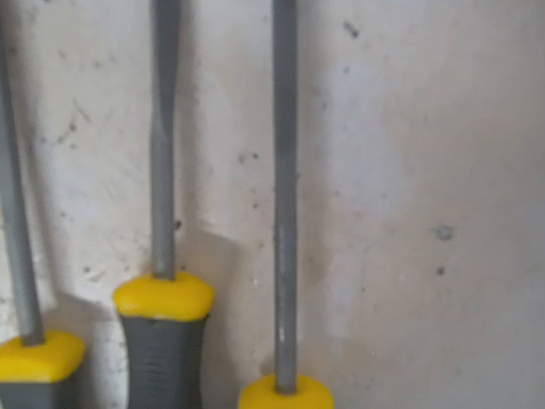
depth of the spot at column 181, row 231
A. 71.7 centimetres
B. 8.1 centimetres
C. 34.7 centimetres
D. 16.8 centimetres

B

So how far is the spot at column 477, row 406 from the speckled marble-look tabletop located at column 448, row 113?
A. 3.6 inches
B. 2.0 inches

B

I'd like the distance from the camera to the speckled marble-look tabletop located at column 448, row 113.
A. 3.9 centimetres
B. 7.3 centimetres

B

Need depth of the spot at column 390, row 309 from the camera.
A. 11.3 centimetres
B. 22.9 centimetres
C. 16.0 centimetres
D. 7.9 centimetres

D

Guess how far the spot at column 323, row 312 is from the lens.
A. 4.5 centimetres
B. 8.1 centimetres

B

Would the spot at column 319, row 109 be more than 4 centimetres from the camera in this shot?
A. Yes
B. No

A

